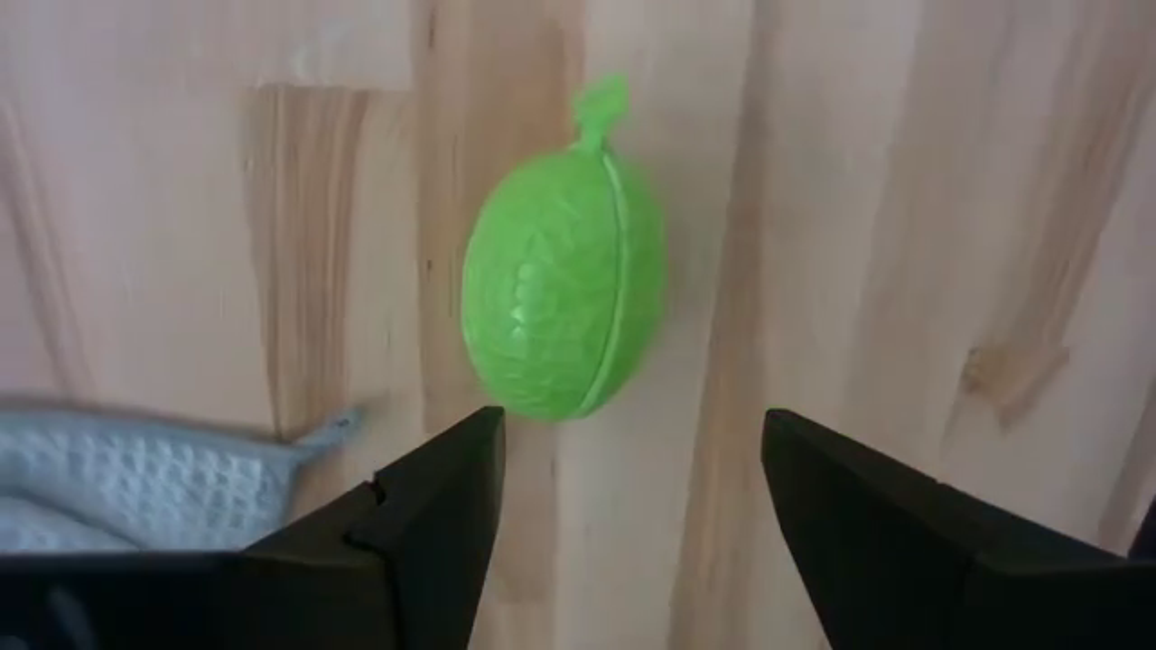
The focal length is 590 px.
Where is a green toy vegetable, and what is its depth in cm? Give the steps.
Location: (564, 282)
Endpoints: (468, 248), (663, 248)
Span in pixels = 663 - 468 = 195 px
True span: about 5.5 cm
Distance = focal length * true span / span in pixels = 590 * 5.5 / 195 = 16.6 cm
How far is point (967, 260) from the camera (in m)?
0.216
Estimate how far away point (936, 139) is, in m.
0.201
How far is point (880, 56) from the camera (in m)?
0.190
